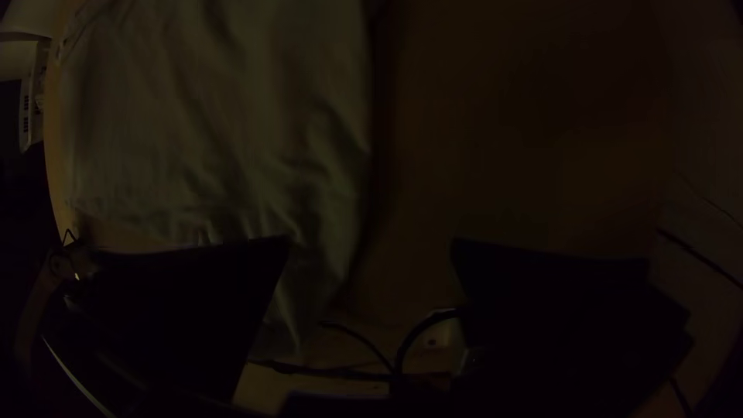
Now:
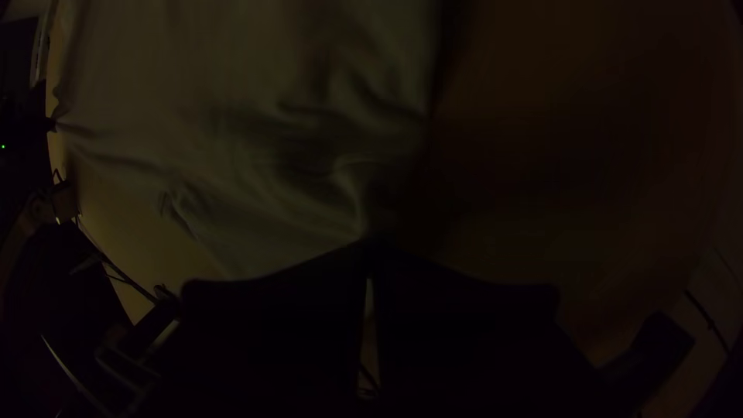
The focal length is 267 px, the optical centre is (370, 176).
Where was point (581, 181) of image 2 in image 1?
[496, 170]
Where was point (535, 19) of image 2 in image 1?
[438, 68]
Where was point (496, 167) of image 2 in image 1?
[428, 173]
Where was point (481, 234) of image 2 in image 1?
[429, 221]
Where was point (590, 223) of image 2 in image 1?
[515, 198]
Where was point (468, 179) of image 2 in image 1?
[410, 185]
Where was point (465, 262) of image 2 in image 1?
[424, 243]
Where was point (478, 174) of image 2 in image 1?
[416, 180]
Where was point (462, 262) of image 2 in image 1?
[421, 243]
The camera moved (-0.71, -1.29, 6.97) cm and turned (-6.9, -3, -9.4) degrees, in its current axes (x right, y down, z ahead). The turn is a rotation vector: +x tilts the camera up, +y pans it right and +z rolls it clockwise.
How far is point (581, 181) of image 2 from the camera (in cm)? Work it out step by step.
Match in image 1: (496, 170)
Lens distortion: too large to triangulate
Depth: about 11.0 cm
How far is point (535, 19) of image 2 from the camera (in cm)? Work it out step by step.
Match in image 1: (438, 68)
Lens distortion: too large to triangulate
Depth: about 9.2 cm
